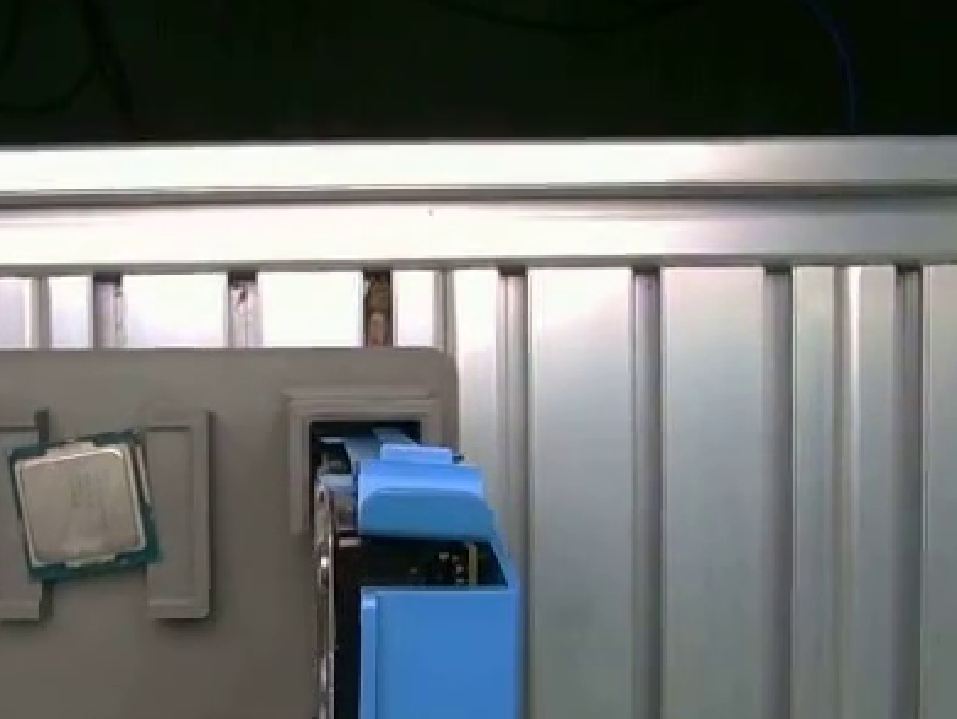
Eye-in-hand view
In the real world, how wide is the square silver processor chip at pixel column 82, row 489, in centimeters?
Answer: Something like 3.3 centimeters.
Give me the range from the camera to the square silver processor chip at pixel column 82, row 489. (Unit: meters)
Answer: Around 0.267 meters.
